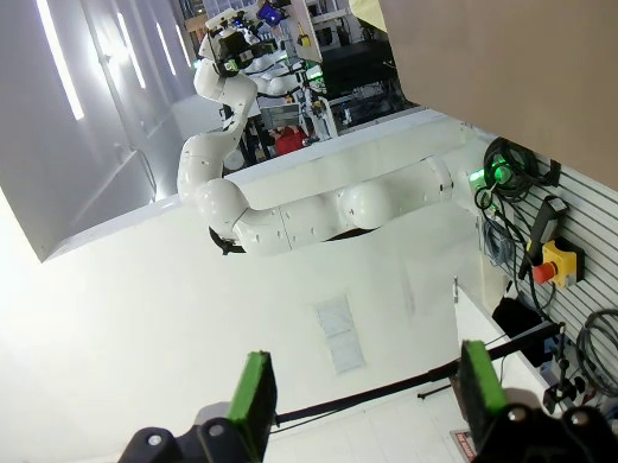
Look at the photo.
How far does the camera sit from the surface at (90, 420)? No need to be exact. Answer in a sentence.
The camera depth at the surface at (90, 420) is 8 ft.
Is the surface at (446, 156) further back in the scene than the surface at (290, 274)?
nope
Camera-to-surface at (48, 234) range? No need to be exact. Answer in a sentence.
The camera depth at the surface at (48, 234) is 7 ft.
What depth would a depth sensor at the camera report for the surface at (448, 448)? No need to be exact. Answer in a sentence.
The depth of the surface at (448, 448) is 7 ft.
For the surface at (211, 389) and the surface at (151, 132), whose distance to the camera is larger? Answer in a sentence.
Comparing the surface at (151, 132) and the surface at (211, 389), the more distant object is the surface at (151, 132).
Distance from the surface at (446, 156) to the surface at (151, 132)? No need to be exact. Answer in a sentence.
The estimated distance from the surface at (446, 156) to the surface at (151, 132) is 13 ft.
